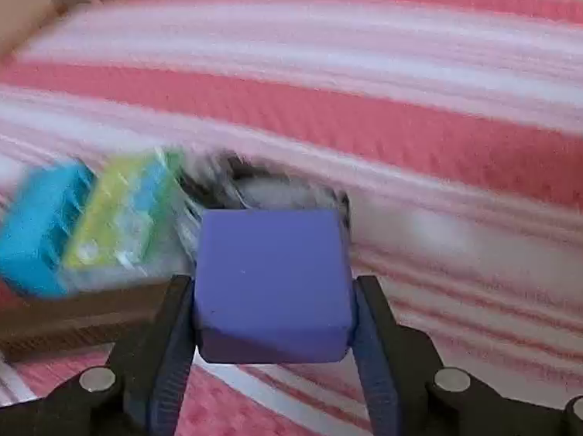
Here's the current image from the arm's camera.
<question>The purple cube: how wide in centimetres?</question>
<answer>3.8 cm</answer>
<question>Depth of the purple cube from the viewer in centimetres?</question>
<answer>11.7 cm</answer>
